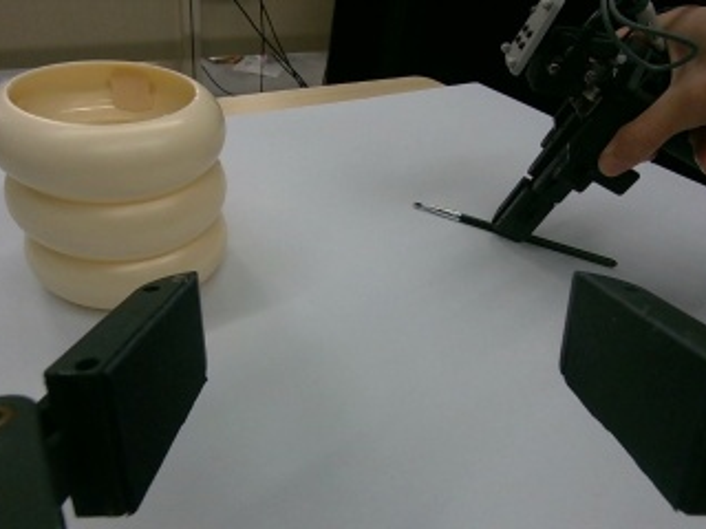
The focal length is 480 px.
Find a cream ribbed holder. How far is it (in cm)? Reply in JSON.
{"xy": [104, 128], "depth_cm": 19.3}
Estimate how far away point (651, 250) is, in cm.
37.1
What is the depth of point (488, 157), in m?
0.464
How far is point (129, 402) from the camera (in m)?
0.069
